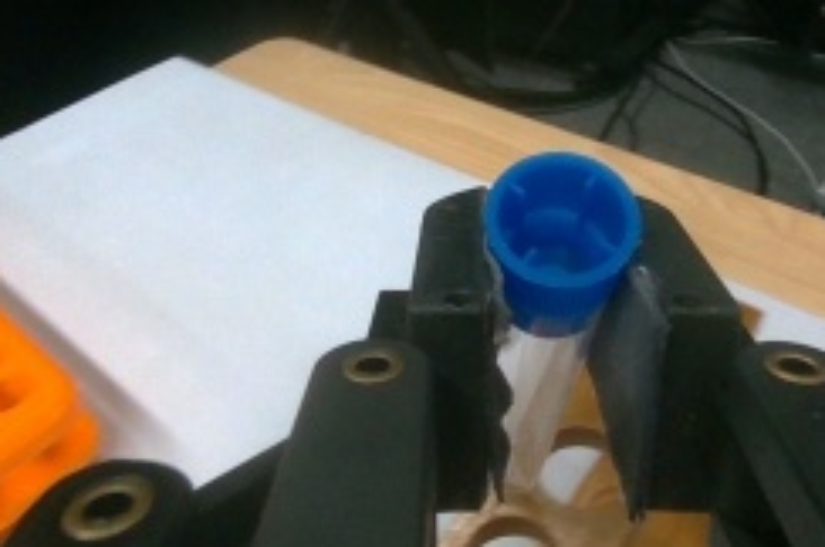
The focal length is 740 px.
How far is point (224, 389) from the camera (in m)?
0.31
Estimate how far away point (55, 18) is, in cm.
101.4
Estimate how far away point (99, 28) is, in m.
1.08
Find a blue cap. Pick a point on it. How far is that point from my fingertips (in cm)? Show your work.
Where the fingertips would meet: pixel (526, 258), depth ≈ 11.2 cm
Blue cap: pixel (562, 207), depth ≈ 9.4 cm
Forward = object depth − fingertip depth = 9.4 − 11.2 = -1.8 cm
Right of the fingertips ≈ 0.3 cm
Down from the fingertips ≈ -0.8 cm
Total distance = √(forward² + right² + down²) = √((-1.8)² + 0.3² + (-0.8)²) = 2.0 cm
